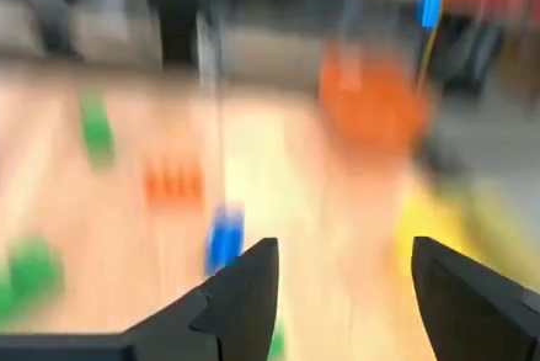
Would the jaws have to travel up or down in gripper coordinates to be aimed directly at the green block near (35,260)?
Down
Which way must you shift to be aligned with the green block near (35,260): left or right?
Left
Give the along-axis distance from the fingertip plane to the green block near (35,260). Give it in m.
Around 0.178 m
